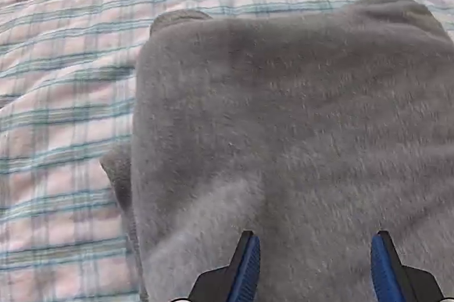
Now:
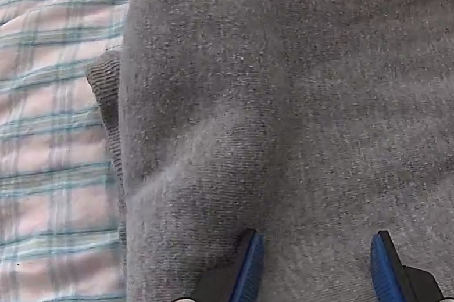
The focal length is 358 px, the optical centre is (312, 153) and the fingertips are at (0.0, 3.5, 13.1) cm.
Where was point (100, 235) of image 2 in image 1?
[124, 297]
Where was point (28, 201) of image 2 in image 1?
[60, 269]
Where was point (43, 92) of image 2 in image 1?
[62, 171]
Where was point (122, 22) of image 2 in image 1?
[127, 104]
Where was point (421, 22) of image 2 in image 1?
[387, 94]
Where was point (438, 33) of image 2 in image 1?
[403, 102]
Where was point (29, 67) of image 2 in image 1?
[46, 145]
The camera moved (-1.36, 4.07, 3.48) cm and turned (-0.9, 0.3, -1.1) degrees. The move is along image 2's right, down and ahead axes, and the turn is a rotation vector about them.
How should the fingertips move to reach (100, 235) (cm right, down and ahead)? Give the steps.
In image 1: (124, 297)
Lens distortion: too large to triangulate
Estimated depth ≈ 13.8 cm
Right of the camera ≈ -9.6 cm
Down from the camera ≈ 3.7 cm
Offset = (right, down, depth) − fingertips = (-9.6, 3.7, 13.8) − (0.0, 3.5, 13.1) = (-9.6, 0.2, 0.7) cm
Would closing now pinch that exact spot? no
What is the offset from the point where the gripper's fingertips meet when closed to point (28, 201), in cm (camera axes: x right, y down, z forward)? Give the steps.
In image 1: (60, 269)
Lens distortion: too large to triangulate
Estimated depth ≈ 13.4 cm
Right of the camera ≈ -14.0 cm
Down from the camera ≈ 2.4 cm
Offset = (right, down, depth) − fingertips = (-14.0, 2.4, 13.4) − (0.0, 3.5, 13.1) = (-14.0, -1.1, 0.3) cm
Would closing now pinch that exact spot? no
